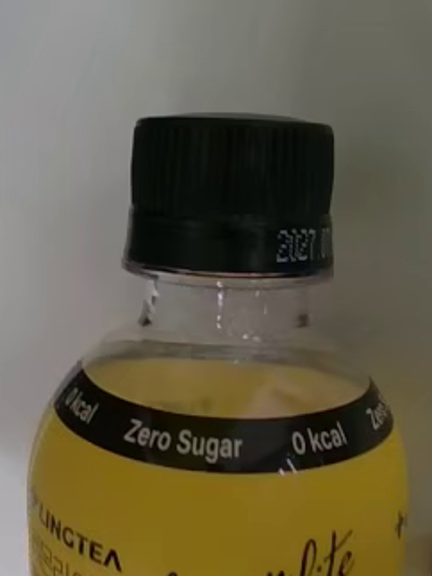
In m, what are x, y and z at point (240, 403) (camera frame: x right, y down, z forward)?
(0.003, 0.016, 0.095)

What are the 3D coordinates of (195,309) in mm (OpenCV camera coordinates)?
(-3, 3, 102)

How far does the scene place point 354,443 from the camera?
3.83 inches

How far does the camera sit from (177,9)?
0.14m

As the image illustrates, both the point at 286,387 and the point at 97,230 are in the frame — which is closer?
the point at 286,387

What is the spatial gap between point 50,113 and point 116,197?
2.4cm

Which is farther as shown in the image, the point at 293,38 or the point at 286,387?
the point at 293,38

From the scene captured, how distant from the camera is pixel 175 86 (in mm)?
145

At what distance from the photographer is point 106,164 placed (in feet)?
0.51

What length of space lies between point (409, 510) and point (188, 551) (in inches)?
2.67

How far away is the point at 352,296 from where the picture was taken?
137 millimetres

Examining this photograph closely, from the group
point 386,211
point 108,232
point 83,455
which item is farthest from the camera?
point 108,232

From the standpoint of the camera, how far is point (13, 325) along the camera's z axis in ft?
0.57

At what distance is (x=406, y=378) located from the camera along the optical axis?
13.6 cm

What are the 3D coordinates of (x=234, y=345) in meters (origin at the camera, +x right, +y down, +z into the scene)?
(0.003, 0.009, 0.103)

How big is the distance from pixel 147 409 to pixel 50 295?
0.08 m

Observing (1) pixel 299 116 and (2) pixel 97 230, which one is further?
(2) pixel 97 230

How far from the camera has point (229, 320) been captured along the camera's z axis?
0.335 feet

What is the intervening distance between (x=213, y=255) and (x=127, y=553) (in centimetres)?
4.2

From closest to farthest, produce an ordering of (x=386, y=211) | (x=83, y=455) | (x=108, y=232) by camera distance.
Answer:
1. (x=83, y=455)
2. (x=386, y=211)
3. (x=108, y=232)

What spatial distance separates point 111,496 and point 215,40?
9.1 cm

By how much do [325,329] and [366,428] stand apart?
0.04 metres

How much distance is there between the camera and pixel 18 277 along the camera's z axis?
170 millimetres
